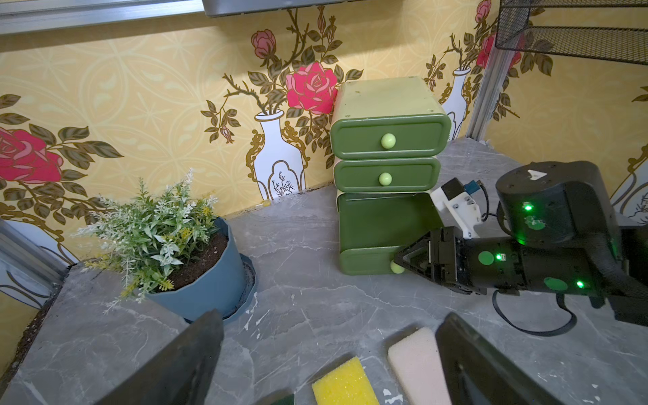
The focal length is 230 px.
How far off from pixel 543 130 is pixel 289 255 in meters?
0.731

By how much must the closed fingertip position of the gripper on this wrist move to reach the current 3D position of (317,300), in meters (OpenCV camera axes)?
(-0.015, 0.119, 0.296)

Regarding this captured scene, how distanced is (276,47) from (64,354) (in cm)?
61.2

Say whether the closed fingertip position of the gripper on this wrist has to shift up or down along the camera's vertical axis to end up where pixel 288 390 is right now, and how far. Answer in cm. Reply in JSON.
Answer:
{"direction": "down", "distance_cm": 19.6}

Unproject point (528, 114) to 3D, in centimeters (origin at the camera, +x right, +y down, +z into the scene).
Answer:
(56.4, -21.3, 62.9)

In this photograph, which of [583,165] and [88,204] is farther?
[88,204]

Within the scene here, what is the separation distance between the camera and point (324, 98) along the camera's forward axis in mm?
537

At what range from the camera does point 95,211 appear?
0.473 metres

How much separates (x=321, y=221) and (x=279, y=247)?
11.1 centimetres

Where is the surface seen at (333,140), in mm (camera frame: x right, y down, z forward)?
(13, -92, 395)

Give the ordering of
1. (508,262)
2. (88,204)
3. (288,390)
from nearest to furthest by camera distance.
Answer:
(508,262)
(288,390)
(88,204)

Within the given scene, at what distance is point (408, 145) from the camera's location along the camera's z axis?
386 mm

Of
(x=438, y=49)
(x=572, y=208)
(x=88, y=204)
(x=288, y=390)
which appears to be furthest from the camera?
(x=438, y=49)

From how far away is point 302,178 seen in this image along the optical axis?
0.630 m

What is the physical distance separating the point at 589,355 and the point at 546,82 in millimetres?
582

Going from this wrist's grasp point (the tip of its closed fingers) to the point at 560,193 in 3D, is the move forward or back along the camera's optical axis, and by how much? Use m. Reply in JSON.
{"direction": "forward", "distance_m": 0.079}

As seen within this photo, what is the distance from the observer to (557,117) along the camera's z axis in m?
0.572

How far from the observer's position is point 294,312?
381 mm

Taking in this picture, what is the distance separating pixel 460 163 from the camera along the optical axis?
0.643m

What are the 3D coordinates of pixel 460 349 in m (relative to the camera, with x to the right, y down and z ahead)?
(0.047, 0.051, 0.080)

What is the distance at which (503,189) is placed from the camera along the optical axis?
0.667ft

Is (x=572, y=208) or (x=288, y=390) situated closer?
(x=572, y=208)

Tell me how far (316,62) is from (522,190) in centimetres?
44.1

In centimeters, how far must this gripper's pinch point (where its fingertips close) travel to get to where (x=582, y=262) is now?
22.8

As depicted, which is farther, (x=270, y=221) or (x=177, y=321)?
(x=270, y=221)

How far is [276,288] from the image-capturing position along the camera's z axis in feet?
1.362

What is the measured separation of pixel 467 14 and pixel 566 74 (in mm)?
268
